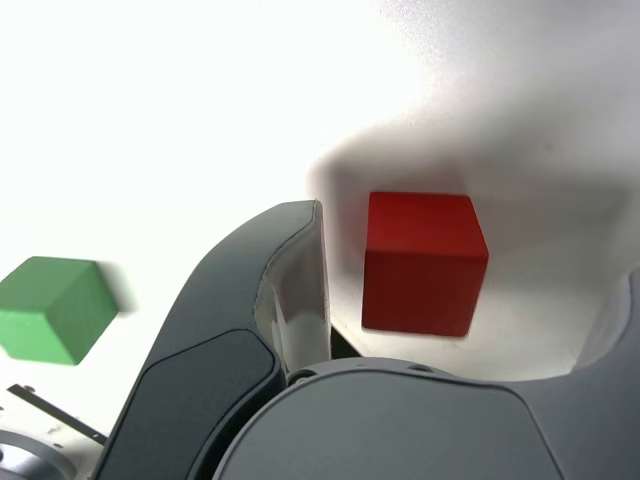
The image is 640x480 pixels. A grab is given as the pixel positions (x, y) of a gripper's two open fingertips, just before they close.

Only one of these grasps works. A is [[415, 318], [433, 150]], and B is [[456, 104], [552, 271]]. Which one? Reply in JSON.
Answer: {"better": "A", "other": "slips"}

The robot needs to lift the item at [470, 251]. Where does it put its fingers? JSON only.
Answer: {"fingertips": [[340, 242], [495, 252]]}

